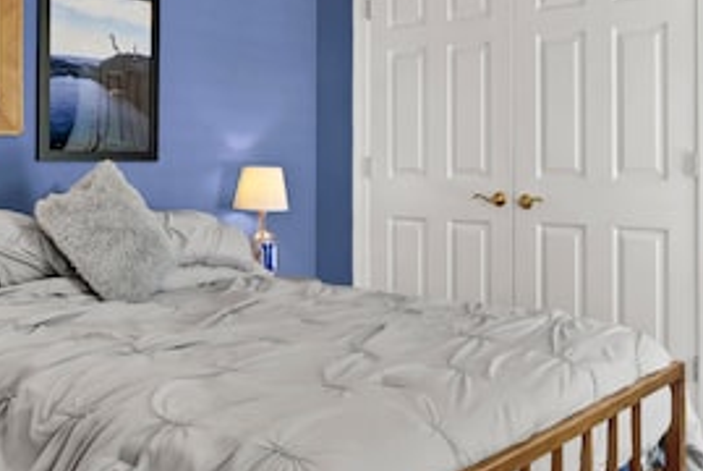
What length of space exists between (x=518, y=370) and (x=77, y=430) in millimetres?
956

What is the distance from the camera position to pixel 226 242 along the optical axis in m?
3.46

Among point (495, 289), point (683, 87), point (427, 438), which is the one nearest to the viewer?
point (427, 438)

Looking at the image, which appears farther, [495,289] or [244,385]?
[495,289]

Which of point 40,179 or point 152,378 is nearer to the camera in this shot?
point 152,378

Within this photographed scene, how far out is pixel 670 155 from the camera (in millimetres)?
3475

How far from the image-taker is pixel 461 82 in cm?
414

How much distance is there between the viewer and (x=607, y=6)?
142 inches

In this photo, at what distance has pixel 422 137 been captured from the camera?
4297 mm

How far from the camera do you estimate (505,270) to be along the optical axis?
403 cm

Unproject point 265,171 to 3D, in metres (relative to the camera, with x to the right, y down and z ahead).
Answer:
(-0.39, -0.30, 4.06)

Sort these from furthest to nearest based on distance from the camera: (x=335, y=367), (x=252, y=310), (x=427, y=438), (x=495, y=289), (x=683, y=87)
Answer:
(x=495, y=289)
(x=683, y=87)
(x=252, y=310)
(x=335, y=367)
(x=427, y=438)

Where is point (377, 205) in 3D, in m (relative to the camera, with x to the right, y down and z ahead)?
(0.14, -0.16, 4.50)

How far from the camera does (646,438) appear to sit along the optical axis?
91.9 inches

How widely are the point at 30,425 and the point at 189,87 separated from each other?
2.39 meters

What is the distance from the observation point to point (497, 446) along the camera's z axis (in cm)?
180

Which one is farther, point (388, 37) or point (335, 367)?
point (388, 37)

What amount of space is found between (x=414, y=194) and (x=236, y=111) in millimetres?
955

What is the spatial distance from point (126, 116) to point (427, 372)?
7.46 feet

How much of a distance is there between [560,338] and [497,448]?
0.62 metres

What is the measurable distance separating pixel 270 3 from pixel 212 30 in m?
0.43

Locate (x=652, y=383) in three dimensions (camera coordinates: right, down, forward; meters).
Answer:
(0.79, 0.38, 2.30)

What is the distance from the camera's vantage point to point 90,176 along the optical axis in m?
3.14
